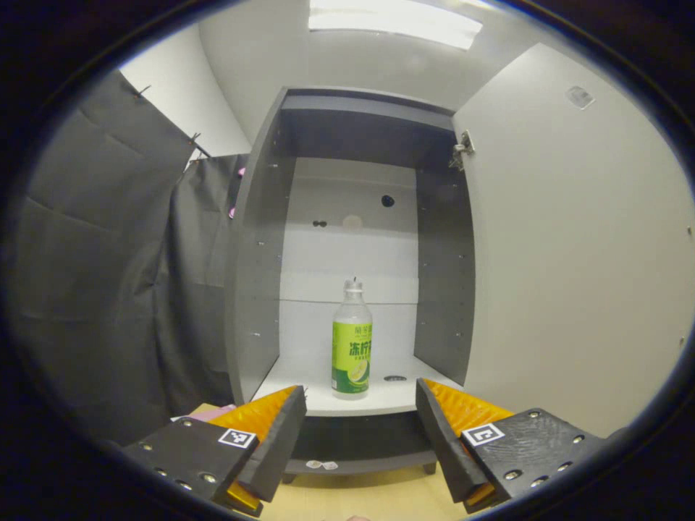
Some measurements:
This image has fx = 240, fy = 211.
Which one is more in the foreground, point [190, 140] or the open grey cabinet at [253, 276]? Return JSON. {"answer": "open grey cabinet at [253, 276]"}
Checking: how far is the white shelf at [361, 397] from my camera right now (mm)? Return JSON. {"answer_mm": 325}
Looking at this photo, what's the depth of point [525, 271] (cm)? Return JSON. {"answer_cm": 22.0}
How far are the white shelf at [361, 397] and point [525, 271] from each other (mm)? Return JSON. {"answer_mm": 331}
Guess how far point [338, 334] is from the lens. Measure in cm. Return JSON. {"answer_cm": 33.9}
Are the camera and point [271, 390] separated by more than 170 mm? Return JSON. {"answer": true}
